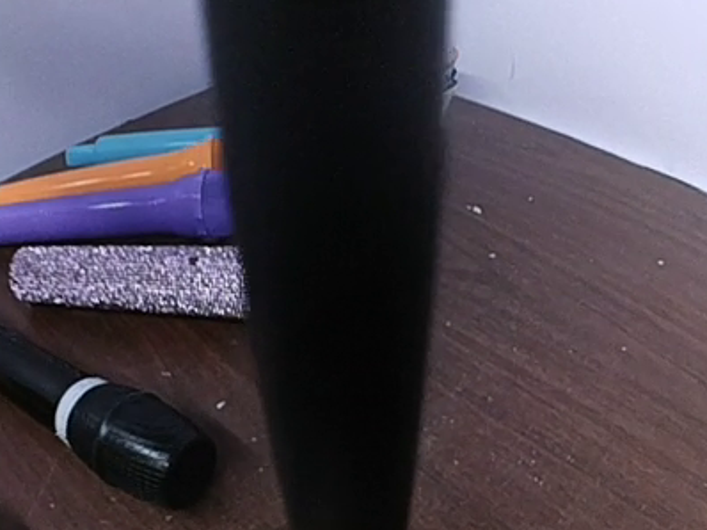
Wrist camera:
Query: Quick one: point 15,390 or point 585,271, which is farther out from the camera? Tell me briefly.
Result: Point 585,271, it's more distant.
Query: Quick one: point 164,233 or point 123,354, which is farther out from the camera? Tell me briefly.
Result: Point 164,233, it's more distant.
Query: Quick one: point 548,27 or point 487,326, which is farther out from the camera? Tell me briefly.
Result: Point 548,27, it's more distant.
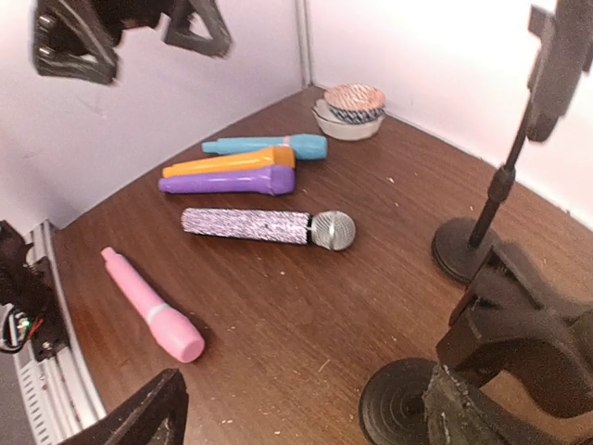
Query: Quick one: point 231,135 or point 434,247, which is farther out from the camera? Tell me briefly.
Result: Point 231,135, it's more distant.
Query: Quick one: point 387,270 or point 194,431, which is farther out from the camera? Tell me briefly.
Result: Point 387,270, it's more distant.
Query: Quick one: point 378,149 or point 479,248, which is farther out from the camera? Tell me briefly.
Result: Point 378,149, it's more distant.
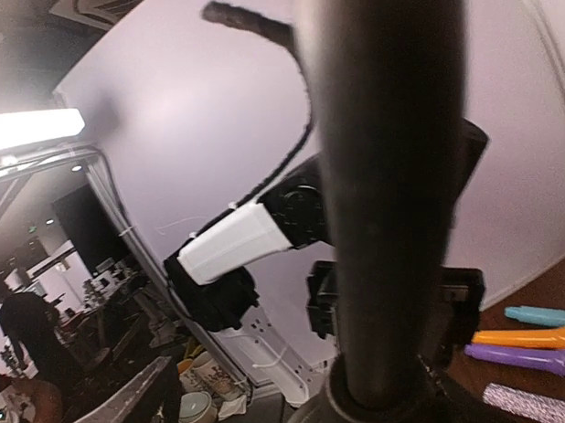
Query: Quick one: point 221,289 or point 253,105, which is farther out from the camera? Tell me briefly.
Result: Point 253,105, it's more distant.
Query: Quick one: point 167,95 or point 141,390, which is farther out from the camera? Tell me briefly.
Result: Point 167,95, it's more distant.
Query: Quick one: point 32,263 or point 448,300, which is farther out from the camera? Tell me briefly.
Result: Point 32,263, it's more distant.
